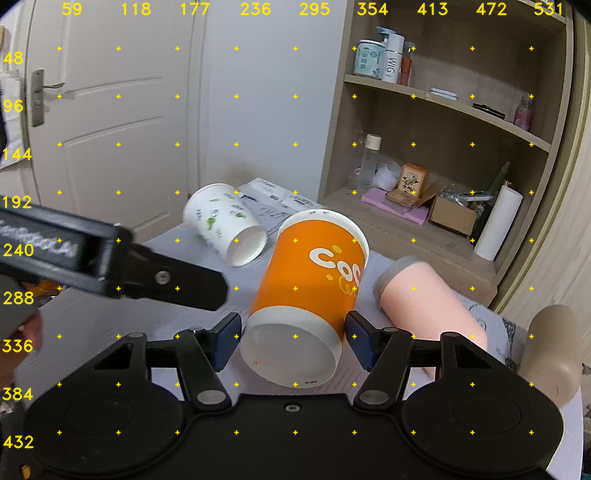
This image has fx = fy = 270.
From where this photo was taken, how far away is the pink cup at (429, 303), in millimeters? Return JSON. {"estimate_mm": 204}
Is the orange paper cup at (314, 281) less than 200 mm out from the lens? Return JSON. {"estimate": true}
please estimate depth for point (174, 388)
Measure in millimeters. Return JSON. {"estimate_mm": 169}
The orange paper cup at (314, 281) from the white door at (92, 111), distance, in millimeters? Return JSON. {"estimate_mm": 1100}
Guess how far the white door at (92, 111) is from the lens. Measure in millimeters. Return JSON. {"estimate_mm": 719}
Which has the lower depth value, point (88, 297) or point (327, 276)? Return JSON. {"estimate": "point (327, 276)"}
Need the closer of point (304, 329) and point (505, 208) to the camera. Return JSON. {"estimate": "point (304, 329)"}
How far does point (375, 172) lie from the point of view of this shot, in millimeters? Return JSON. {"estimate_mm": 740}
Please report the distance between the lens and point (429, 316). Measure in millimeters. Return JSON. {"estimate_mm": 199}
